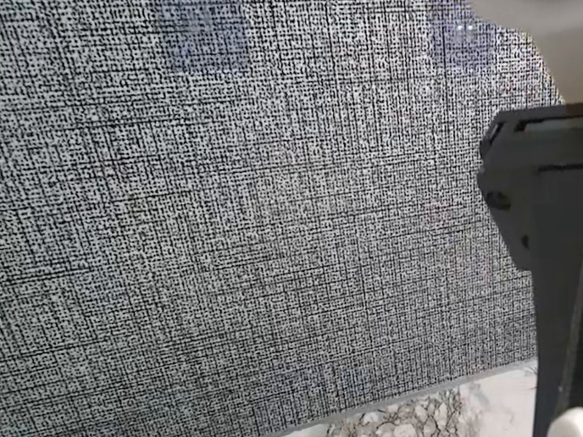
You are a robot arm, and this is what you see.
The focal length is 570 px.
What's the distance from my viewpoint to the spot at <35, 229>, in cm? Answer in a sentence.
The estimated depth of the spot at <35, 229> from the camera is 57.9 cm.
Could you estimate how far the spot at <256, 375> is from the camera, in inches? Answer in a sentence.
Along the camera's viewing axis, the spot at <256, 375> is 25.1 in out.
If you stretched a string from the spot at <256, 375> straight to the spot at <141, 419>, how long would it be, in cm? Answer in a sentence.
The direct distance between the spot at <256, 375> and the spot at <141, 419> works out to 11.3 cm.
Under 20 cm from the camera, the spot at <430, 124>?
no
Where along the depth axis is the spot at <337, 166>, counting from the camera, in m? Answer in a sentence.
The camera is separated from the spot at <337, 166> by 0.585 m.
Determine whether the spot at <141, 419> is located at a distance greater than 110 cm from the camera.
no
